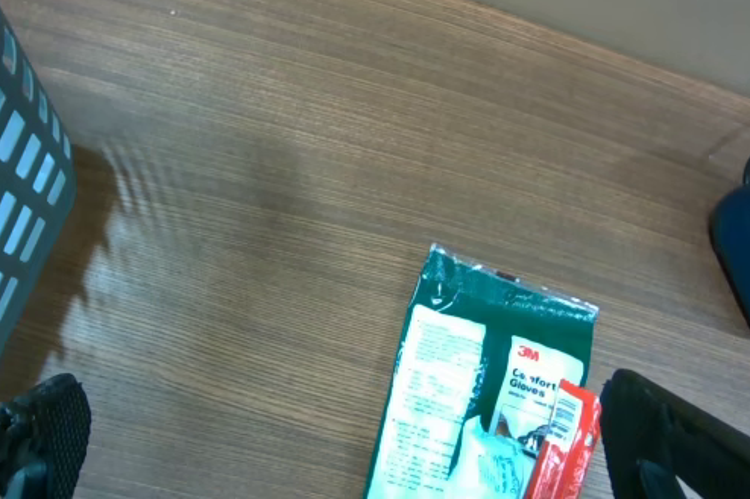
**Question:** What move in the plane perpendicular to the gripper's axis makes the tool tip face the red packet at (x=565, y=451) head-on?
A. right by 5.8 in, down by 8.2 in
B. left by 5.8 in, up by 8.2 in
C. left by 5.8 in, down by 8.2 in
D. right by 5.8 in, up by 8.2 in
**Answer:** A

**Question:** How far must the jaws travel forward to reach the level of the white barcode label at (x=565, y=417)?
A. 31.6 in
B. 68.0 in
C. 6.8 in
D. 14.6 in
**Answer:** C

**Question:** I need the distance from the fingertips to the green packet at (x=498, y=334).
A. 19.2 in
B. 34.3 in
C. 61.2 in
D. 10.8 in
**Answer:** D

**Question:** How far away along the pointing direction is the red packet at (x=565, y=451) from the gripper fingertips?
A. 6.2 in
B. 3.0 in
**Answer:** A

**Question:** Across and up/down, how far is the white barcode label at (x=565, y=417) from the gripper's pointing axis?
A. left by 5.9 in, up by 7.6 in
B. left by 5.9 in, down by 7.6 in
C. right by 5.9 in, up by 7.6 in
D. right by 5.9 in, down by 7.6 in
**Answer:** D

